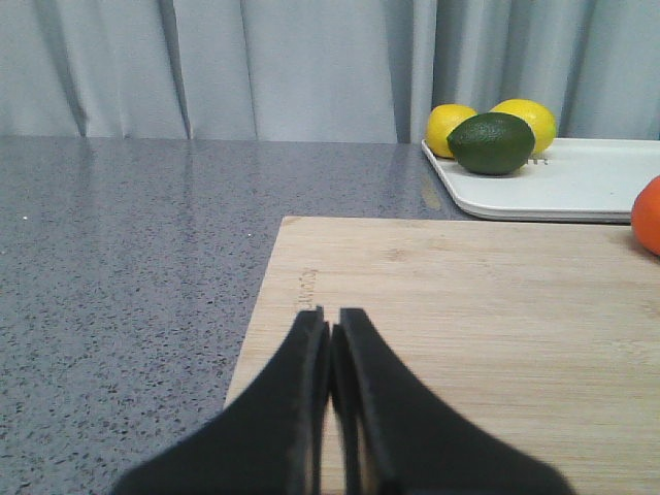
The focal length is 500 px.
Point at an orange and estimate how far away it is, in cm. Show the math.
Location: (645, 216)
Endpoints: (645, 186), (645, 248)
Size in pixels = 248 - 186 = 62 px
Actual size ≈ 4.2 cm
Depth = focal length × actual size / size in pixels = 500 × 4.2 / 62 = 33.9 cm
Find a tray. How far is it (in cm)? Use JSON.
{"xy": [585, 179], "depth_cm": 53.0}
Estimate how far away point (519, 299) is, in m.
0.279
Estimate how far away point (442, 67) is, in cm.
68.5
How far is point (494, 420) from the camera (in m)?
0.195
